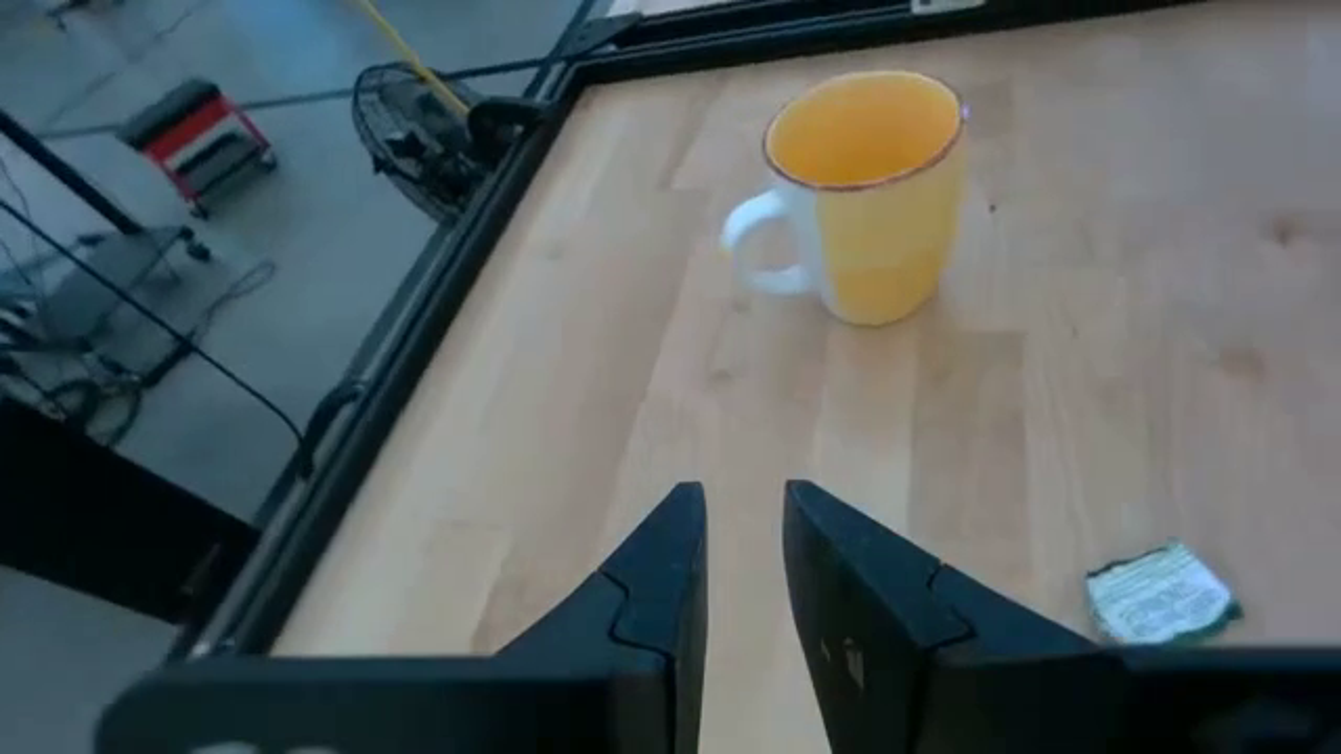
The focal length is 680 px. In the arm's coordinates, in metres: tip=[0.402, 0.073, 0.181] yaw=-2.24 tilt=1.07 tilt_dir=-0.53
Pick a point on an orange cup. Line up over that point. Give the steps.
Orange cup: at (862, 195)
Where the gripper would land: below the picture
Gap right in the picture ≈ 0.048 m
Gap up in the picture ≈ 0.182 m
Picture right, in the arm's axes = (cos(yaw), sin(yaw)) = (cos(-2.24), sin(-2.24)) = (-0.620, -0.784)
Picture up, in the arm's axes = (-sin(yaw), cos(yaw)) = (0.784, -0.620)
Move = gap right × picture right + gap up × picture up = 0.048 × (-0.620, -0.784) + 0.182 × (0.784, -0.620) = (0.113, -0.150) m
Goal = tip + move = (0.402, 0.073) + (0.113, -0.150) = (0.515, -0.077) m
Length of the move = √(0.113² + (-0.150)²) = 0.188 m
Lined up already (within 0.02 m)? 0.188 ≥ 0.02, so no
